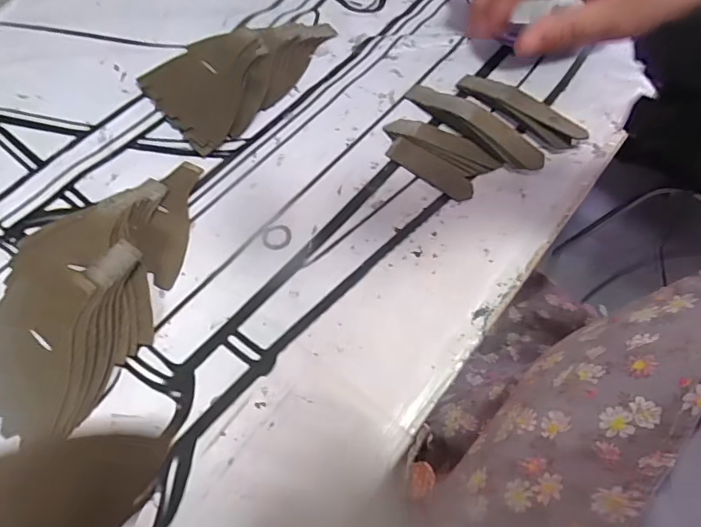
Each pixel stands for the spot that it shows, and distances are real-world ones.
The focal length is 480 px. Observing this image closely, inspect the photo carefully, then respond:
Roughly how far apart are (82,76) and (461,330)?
1.777ft

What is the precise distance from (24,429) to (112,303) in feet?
0.397

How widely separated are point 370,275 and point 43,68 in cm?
48.7

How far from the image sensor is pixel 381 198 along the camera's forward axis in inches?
20.15

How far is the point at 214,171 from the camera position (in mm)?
534

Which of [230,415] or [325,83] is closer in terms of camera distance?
[230,415]

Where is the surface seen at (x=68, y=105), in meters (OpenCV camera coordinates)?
(-0.337, -0.188, 0.568)

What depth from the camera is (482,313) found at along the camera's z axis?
1.483 feet

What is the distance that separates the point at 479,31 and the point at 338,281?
0.264 metres

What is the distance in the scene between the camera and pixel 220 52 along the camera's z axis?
552 mm

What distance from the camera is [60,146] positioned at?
543mm

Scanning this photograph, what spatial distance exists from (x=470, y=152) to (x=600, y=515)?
1.243 feet

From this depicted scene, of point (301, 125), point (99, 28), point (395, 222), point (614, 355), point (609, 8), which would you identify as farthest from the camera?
point (99, 28)

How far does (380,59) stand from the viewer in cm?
59.4

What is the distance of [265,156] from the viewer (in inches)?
21.19

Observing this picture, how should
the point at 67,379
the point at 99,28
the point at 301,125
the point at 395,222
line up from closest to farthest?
the point at 67,379
the point at 395,222
the point at 301,125
the point at 99,28

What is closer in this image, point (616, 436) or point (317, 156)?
point (616, 436)

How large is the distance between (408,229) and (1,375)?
1.309 ft

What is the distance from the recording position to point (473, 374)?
1.860 feet

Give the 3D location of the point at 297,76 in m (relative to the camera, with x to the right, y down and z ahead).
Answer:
(-0.064, -0.229, 0.584)

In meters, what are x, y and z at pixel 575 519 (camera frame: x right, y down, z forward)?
(0.112, 0.127, 0.237)

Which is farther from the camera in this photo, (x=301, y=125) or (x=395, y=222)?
(x=301, y=125)

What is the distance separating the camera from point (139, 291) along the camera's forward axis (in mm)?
449
